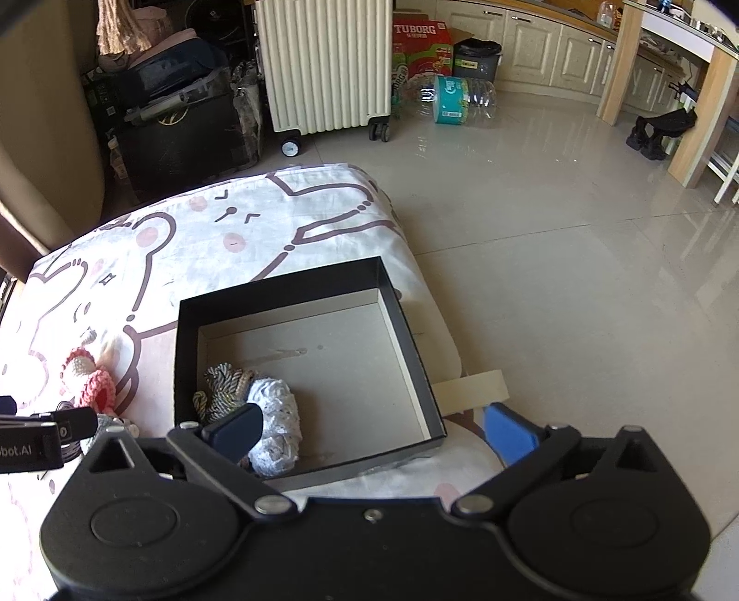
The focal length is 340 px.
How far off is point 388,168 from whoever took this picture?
83.5 centimetres.
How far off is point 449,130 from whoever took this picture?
97.7 centimetres.
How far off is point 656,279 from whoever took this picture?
64.8 centimetres.
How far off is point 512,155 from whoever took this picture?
90.8 centimetres.
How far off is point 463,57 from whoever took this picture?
97.0 centimetres.
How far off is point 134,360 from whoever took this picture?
32.6 centimetres.
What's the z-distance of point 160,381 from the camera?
31.3 centimetres.
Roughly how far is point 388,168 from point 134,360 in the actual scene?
74.3 centimetres.
